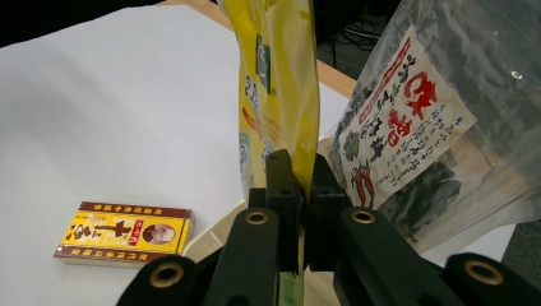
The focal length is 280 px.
Determine whether pixel (481, 143) is positioned at a distance of less than 20 centimeters from the camera.
A) Yes B) No
Answer: A
Determine whether pixel (523, 253) is positioned at a distance of less than 190 centimeters from the camera.
A) No B) Yes
Answer: B
Determine whether pixel (31, 174) is positioned at a distance of less than 80 centimeters from the camera.
A) Yes B) No
Answer: A
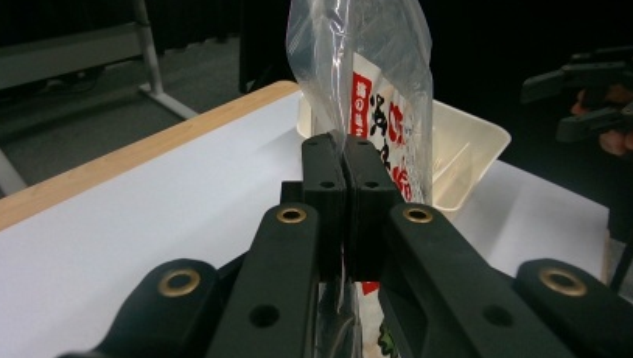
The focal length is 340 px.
Determine whether pixel (45, 115) is positioned at a distance of less than 300 centimeters from the camera.
A) Yes B) No
Answer: A
Determine whether pixel (90, 165) is positioned at a distance of less than 33 centimeters from the camera.
A) Yes B) No
Answer: B
Determine whether pixel (384, 232) is positioned at a distance of less than 4 centimeters from the camera.
A) Yes B) No
Answer: B
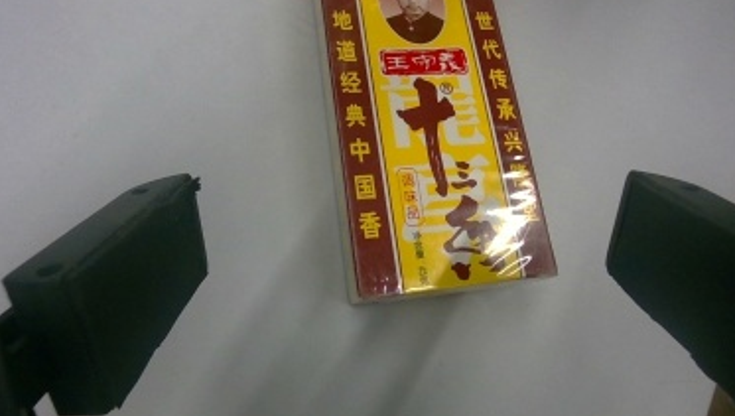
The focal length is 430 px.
Determine whether pixel (633, 54) is positioned at a distance of less than 9 centimeters from the camera.
A) No B) Yes
Answer: A
Determine whether pixel (615, 101) is positioned at a distance of less than 9 centimeters from the camera.
A) No B) Yes
Answer: A
Determine whether pixel (519, 271) is positioned at a distance of less than 8 centimeters from the camera.
A) No B) Yes
Answer: A
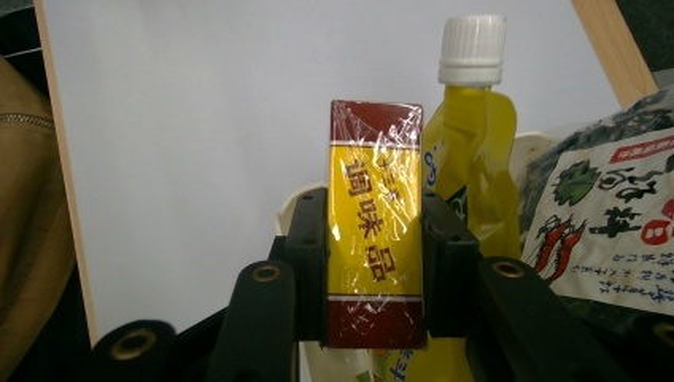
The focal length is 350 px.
Determine whether pixel (417, 29) is positioned at a distance of less than 80 centimeters from the camera.
A) No B) Yes
Answer: B
Determine whether pixel (100, 298) is positioned at a distance of less than 65 centimeters from the camera.
A) Yes B) No
Answer: A
Determine whether pixel (401, 320) is positioned at a distance of less than 20 centimeters from the camera.
A) Yes B) No
Answer: A
